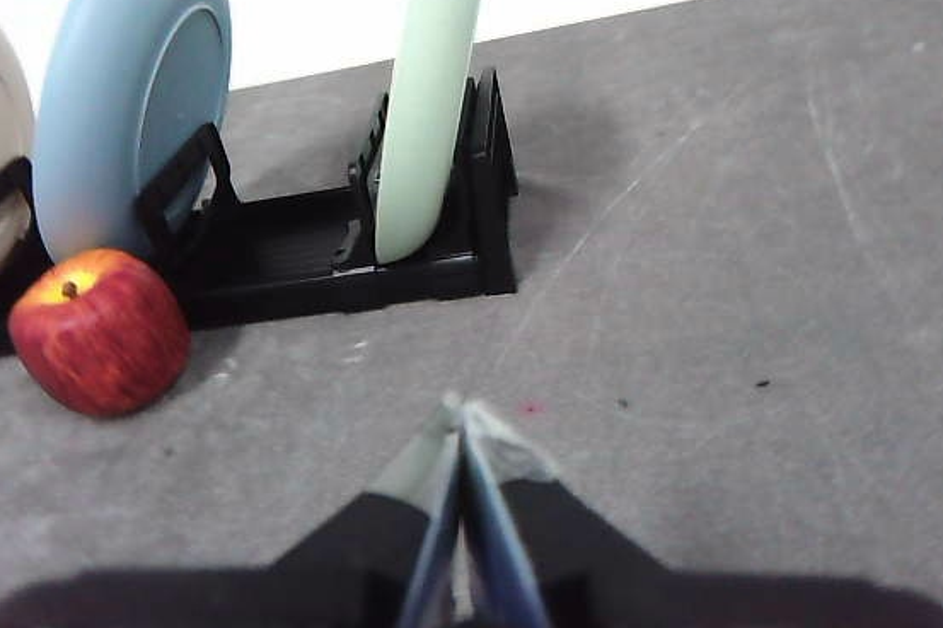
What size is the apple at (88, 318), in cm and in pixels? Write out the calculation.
Actual size ≈ 7.6 cm
Endpoints: (46, 272), (159, 395)
Apparent size = √((159 − 46)² + (395 − 272)²) = 167 px
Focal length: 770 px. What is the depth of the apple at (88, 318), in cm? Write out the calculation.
Depth = focal length × actual size ÷ apparent size = 770 × 7.6 ÷ 167 = 35.0 cm
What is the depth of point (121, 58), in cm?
33.1
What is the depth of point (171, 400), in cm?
36.5
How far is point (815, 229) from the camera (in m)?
0.37
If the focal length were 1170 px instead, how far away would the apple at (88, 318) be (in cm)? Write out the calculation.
Depth = focal length × actual size ÷ apparent size = 1170 × 7.6 ÷ 167 = 53.2 cm
